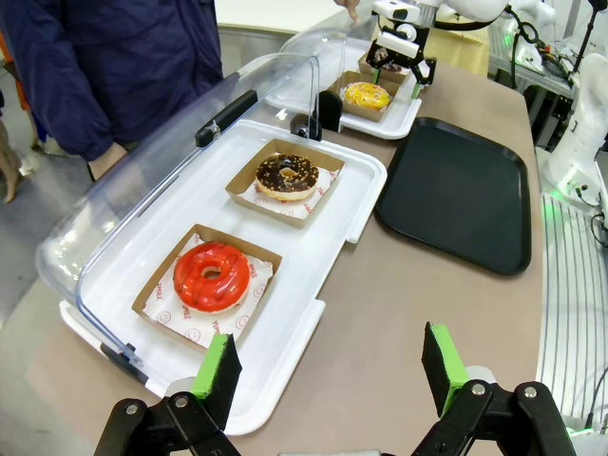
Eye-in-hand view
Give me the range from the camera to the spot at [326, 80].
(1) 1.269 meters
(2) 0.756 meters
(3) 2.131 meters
(2) 0.756 meters
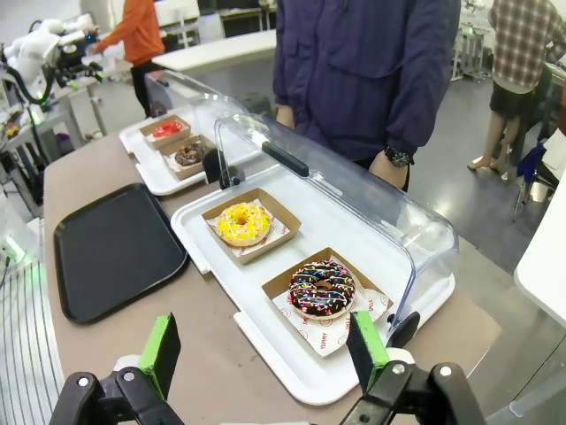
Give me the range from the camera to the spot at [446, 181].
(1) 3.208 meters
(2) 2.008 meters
(2) 2.008 meters
